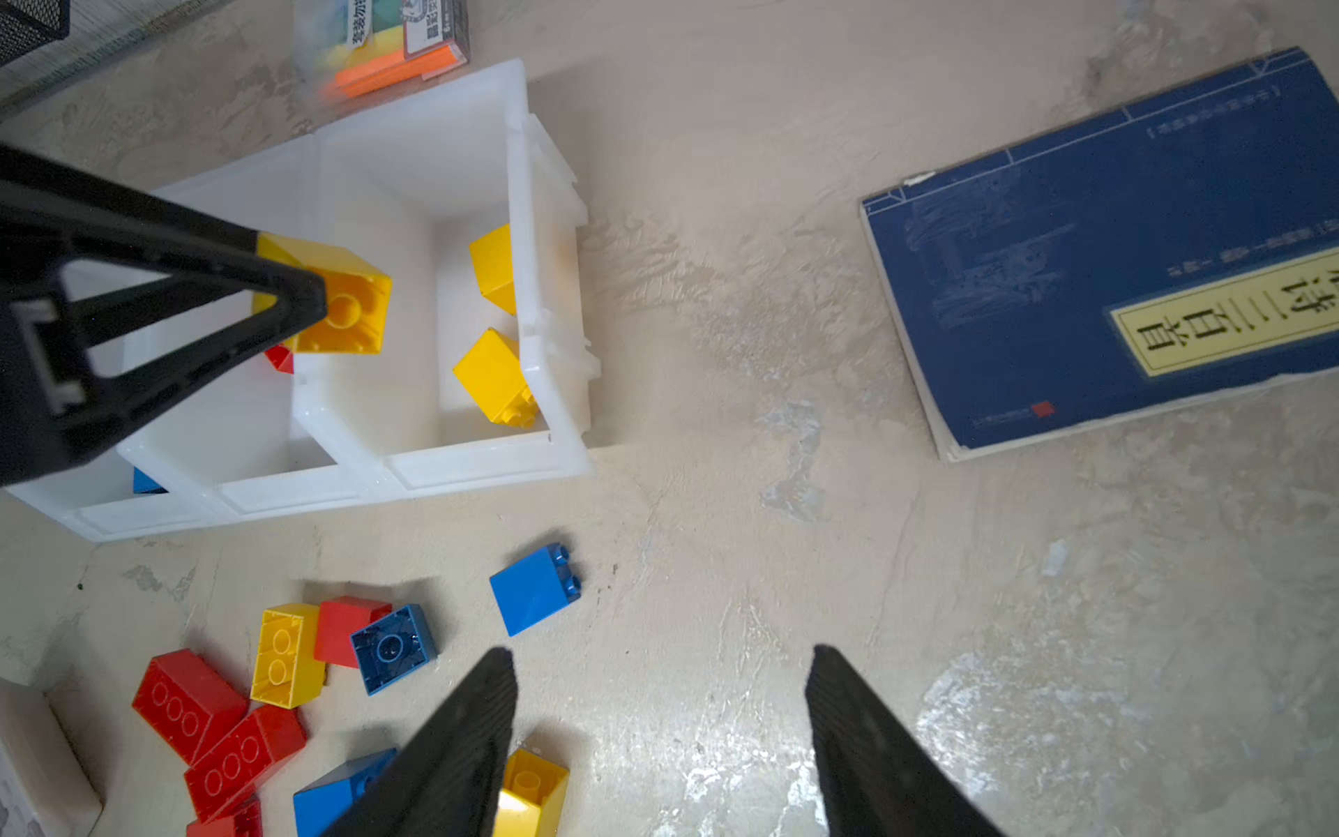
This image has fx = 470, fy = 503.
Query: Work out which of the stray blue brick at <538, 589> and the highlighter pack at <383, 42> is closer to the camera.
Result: The stray blue brick
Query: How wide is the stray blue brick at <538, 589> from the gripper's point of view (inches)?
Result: 1.7 inches
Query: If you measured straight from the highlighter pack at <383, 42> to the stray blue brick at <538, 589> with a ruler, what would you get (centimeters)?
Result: 36.4 centimeters
